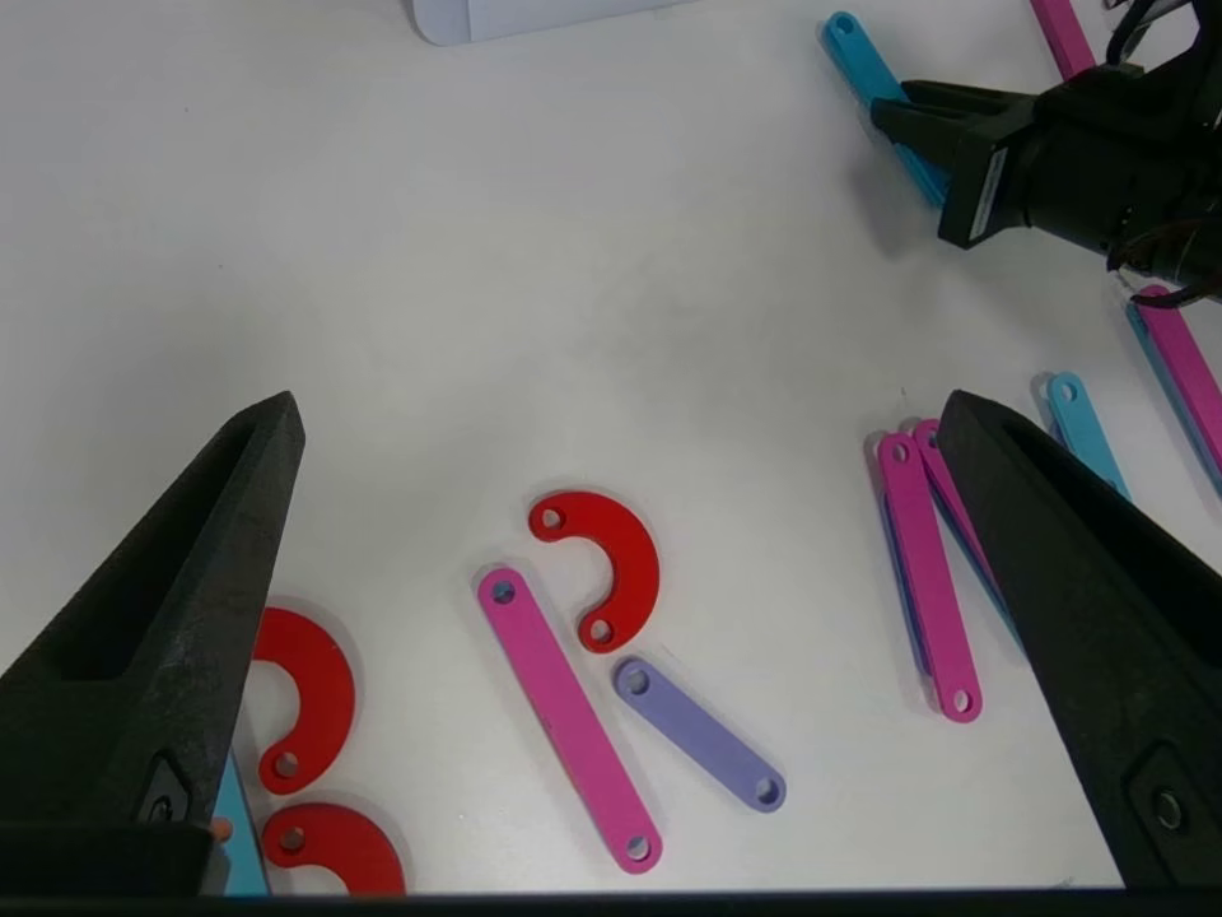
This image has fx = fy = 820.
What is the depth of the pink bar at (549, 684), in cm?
32.1
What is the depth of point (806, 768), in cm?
34.8
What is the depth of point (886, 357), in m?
0.40
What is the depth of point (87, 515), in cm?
31.8
